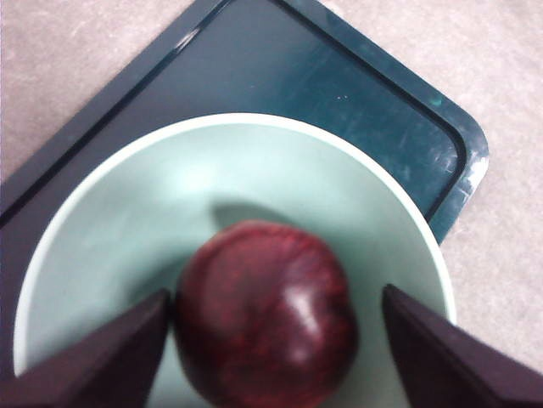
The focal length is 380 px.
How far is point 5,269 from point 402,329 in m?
0.152

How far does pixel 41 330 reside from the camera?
106 mm

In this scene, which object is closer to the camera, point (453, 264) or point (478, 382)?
point (478, 382)

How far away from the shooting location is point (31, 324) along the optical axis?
0.103 meters

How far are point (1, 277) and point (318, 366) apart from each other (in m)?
0.133

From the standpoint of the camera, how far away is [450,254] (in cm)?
18.2

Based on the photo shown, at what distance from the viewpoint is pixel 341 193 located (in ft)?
0.445

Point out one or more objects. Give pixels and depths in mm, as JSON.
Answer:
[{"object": "plum", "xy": [266, 314], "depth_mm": 103}, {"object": "pale green bowl", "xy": [254, 169], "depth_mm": 144}]

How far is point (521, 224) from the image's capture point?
0.622 feet

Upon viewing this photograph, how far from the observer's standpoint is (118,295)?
141 millimetres

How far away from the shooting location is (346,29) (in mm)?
198

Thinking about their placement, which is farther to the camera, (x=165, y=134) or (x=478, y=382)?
(x=165, y=134)

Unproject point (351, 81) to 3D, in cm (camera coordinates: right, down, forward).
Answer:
(3.7, -6.2, 19.5)

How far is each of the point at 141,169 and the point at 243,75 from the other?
0.085m

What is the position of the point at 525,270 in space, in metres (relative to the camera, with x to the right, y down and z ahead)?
(0.118, 0.031, 0.184)

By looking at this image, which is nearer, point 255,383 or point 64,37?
point 255,383

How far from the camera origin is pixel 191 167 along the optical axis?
138mm
